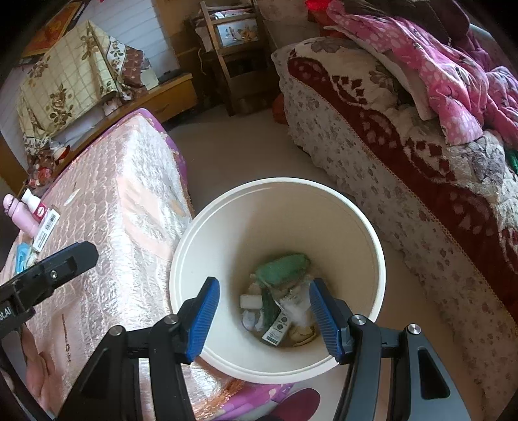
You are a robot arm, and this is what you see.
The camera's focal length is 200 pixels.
How far off is the teal-green cloth at (288, 268) from whoever took this picture? A rough figure will do.
Answer:
Approximately 411 mm
I'm curious how wide the teal-green cloth at (288, 268) is. A rough figure will do.
Answer:
Approximately 53 mm
The teal-green cloth at (288, 268) — real length? A rough figure will do.
Answer:
Approximately 116 mm
What depth would a depth sensor at the camera report for the bucket at (259, 221)? A rough figure will do.
Answer:
Approximately 343 mm
